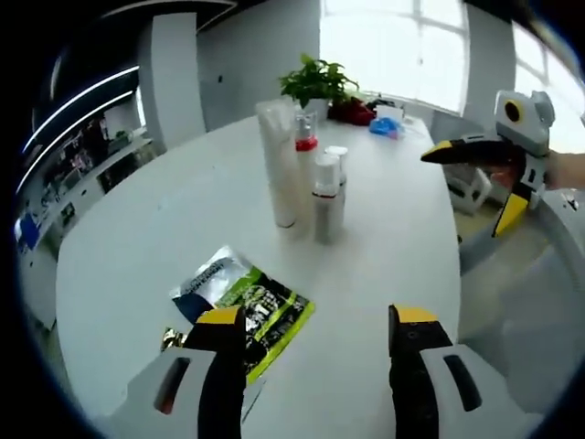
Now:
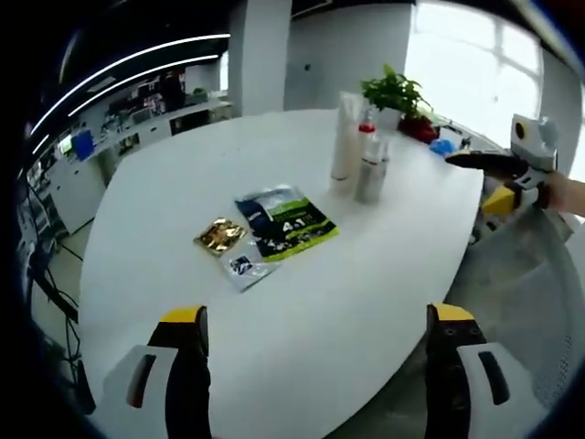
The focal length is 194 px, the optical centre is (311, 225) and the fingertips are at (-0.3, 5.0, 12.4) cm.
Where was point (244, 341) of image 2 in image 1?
out of view
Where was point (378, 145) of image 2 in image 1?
[332, 170]
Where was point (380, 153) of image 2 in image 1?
[336, 178]
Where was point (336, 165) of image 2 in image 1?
[280, 208]
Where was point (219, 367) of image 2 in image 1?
out of view
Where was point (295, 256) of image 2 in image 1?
[275, 362]
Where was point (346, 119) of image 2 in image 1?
[276, 140]
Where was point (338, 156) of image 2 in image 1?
[278, 198]
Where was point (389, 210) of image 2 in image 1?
[362, 242]
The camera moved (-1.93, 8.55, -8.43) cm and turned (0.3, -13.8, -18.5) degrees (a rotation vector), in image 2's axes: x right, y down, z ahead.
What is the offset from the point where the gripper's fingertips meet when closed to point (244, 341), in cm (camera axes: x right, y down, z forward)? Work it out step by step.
In image 1: out of view, so can't triangulate
Depth by eye ≈ 15.8 cm
Right of the camera ≈ -6.6 cm
Down from the camera ≈ 11.4 cm
Offset = (right, down, depth) − fingertips = (-6.6, 11.4, 15.8) − (-0.3, 5.0, 12.4) = (-6.3, 6.4, 3.4) cm
Is that point where the fingertips would close? no
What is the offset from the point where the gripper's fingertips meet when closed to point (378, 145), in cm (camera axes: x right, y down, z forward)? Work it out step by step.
In image 1: (332, 170)
Lens distortion: too large to triangulate
Depth by eye ≈ 27.6 cm
Right of the camera ≈ 10.7 cm
Down from the camera ≈ -12.6 cm
Offset = (right, down, depth) − fingertips = (10.7, -12.6, 27.6) − (-0.3, 5.0, 12.4) = (11.0, -17.6, 15.2) cm
Is that point where the fingertips would close? no
